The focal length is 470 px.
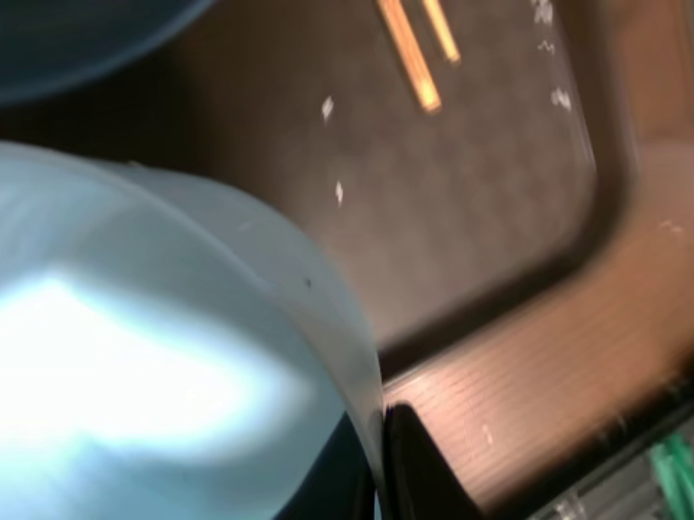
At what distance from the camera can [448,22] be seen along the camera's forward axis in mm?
174

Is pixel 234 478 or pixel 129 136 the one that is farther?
pixel 129 136

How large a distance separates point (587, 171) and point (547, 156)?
22 millimetres

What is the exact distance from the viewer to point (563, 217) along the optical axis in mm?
206

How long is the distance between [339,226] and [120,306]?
84 mm

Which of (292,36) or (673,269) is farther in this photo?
(673,269)

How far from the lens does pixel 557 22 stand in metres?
0.18

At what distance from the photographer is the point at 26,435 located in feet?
0.42

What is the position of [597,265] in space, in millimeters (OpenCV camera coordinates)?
(120, 2, 218)

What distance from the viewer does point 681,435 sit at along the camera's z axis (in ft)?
0.84

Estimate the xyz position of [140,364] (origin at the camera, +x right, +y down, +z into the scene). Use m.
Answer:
(-0.057, 0.029, 0.133)

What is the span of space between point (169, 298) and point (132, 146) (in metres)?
0.07

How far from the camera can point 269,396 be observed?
0.13 meters

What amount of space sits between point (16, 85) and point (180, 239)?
0.06 m

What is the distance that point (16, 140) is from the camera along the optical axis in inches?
6.09

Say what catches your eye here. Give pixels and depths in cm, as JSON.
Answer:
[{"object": "bowl", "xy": [83, 361], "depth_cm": 13.2}]

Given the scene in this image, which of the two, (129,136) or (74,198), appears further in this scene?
(129,136)

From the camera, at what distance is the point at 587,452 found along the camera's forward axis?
0.808ft
